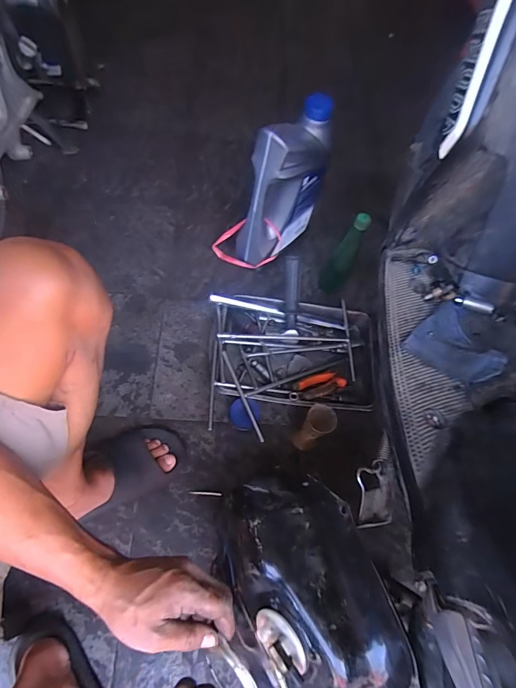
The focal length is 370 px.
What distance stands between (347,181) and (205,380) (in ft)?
2.664

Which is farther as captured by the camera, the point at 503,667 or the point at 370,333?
the point at 370,333

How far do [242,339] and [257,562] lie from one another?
44.7 cm

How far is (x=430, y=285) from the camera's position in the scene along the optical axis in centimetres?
63.4

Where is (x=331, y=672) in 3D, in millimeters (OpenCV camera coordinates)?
(76, 338, 357)

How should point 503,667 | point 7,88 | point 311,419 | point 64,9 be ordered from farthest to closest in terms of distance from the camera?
1. point 64,9
2. point 7,88
3. point 311,419
4. point 503,667

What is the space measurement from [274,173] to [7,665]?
91.9cm

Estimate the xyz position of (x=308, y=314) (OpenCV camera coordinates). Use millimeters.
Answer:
(114, -64, 860)

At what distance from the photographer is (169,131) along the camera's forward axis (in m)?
1.208

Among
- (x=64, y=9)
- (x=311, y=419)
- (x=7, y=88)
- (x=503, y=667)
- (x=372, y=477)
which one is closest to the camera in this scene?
(x=503, y=667)

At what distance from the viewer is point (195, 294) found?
0.890m

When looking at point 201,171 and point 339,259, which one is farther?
point 201,171

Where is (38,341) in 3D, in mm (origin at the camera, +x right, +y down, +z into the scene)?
(-210, -1, 350)

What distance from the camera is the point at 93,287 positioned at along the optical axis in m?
0.384

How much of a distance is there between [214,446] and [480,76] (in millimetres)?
657

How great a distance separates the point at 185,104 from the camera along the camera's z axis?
3.931ft

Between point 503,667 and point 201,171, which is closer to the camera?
point 503,667

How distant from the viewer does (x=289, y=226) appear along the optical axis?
880 millimetres

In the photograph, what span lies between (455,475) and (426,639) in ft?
0.529

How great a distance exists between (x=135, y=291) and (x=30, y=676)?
2.301 feet

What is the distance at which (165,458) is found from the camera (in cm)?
66.6

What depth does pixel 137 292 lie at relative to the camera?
87.2 cm

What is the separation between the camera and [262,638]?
1.260ft
